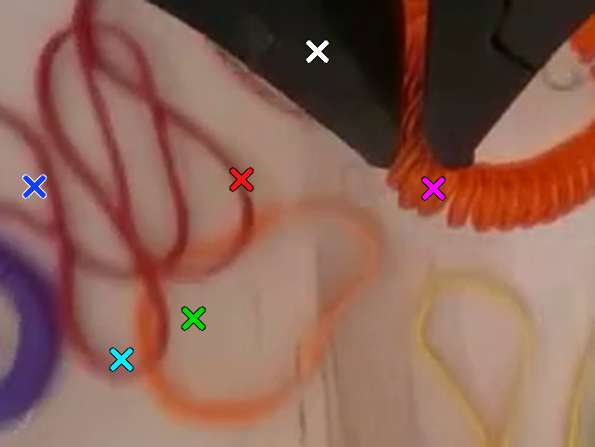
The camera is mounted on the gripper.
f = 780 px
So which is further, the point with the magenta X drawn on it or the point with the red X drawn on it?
It would be the point with the red X drawn on it.
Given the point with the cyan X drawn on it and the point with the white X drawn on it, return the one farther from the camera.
The point with the cyan X drawn on it, I'd say.
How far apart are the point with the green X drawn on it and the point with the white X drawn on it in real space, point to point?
I get 138 millimetres.
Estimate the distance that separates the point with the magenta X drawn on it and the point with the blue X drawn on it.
It comes to 126 millimetres.
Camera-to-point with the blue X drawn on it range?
208 millimetres from the camera.
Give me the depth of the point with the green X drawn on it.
The point with the green X drawn on it sits about 203 millimetres away.
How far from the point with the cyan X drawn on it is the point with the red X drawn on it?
Estimated: 59 millimetres.
